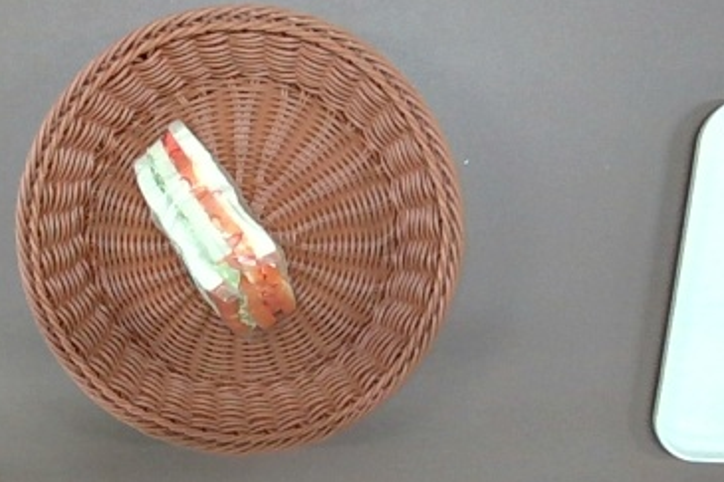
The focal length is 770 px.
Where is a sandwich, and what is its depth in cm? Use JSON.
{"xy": [213, 227], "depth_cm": 44.9}
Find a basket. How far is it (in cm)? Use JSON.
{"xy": [377, 310], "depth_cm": 54.6}
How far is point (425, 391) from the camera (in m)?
0.576
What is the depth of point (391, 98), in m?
0.490
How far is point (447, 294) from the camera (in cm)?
50.3
